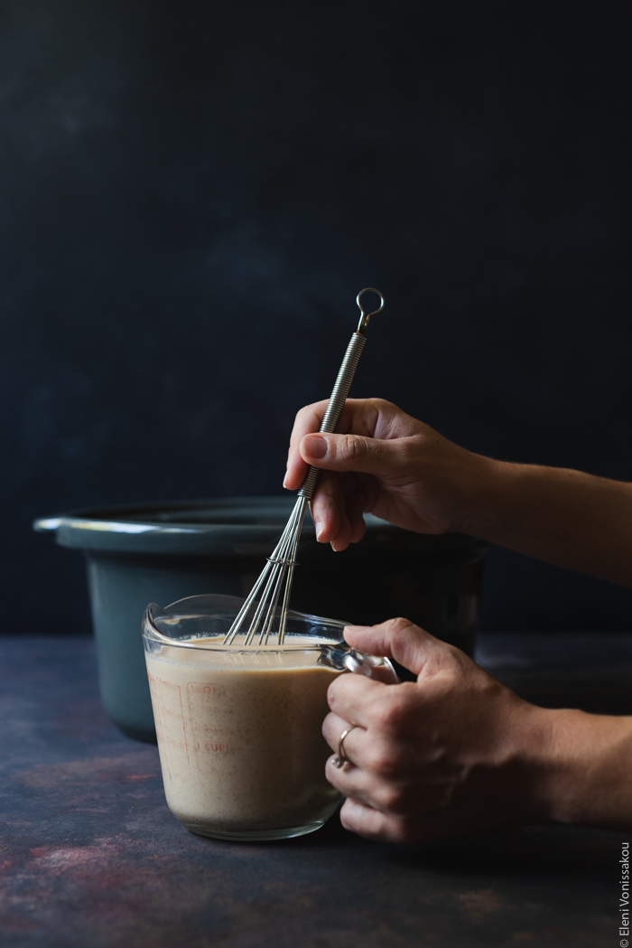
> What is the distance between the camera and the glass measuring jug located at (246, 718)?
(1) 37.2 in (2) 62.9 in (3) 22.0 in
(3)
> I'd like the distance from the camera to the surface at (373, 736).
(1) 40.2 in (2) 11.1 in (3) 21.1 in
(3)
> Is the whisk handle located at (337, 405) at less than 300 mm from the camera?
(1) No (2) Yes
(1)
